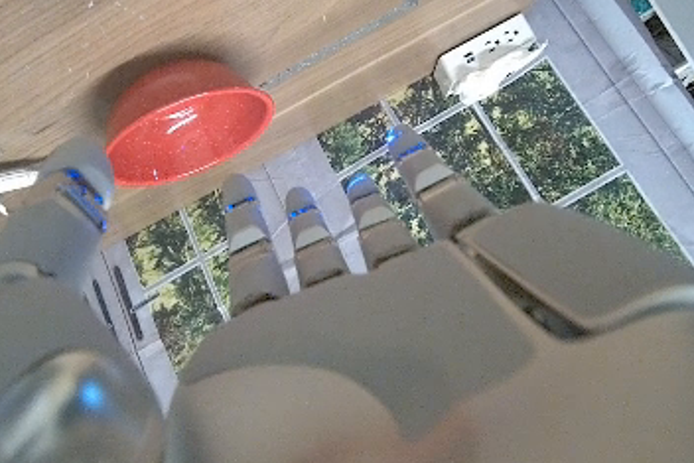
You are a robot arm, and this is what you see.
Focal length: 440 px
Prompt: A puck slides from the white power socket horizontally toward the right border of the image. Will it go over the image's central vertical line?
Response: no

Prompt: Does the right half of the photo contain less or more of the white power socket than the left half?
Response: more

